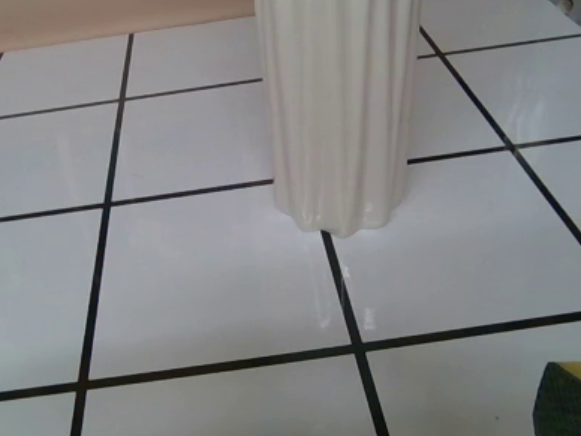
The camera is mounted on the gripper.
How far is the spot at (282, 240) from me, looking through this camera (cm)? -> 25.9 centimetres
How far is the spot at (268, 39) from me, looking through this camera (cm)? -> 20.7 centimetres
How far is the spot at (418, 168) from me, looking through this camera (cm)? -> 28.9 centimetres
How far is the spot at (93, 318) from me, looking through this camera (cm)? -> 23.2 centimetres
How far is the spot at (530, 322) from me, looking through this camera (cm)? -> 22.2 centimetres
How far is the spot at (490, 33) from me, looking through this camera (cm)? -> 38.8 centimetres
